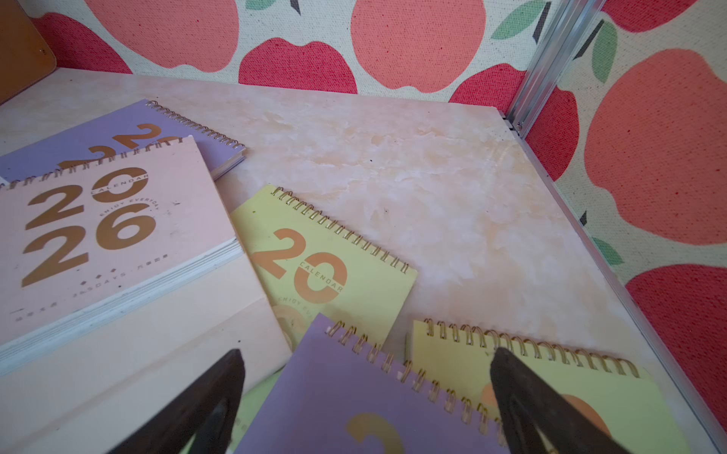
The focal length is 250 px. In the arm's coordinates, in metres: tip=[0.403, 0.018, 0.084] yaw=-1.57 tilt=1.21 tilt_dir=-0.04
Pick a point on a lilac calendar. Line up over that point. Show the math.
Lilac calendar: pixel (347, 401)
Going straight down, the gripper lands at: (357, 393)
Offset right in the image ≈ -0.005 m
Offset up in the image ≈ -0.003 m
Image right, in the arm's axes = (cos(yaw), sin(yaw)) = (cos(-1.57), sin(-1.57)) = (0.001, -1.000)
Image up, in the arm's axes = (-sin(yaw), cos(yaw)) = (1.000, 0.001)
Move = offset right * image right + offset up * image up = -0.005 * (0.001, -1.000) + (-0.003) * (1.000, 0.001) = (-0.003, 0.005) m
New position = tip + move = (0.403, 0.018) + (-0.003, 0.005) = (0.400, 0.023) m
Length of the move = sqrt((-0.003)^2 + 0.005^2) = 0.006 m
Lined up to begin with (within 0.02 m)? 0.006 < 0.02, so yes
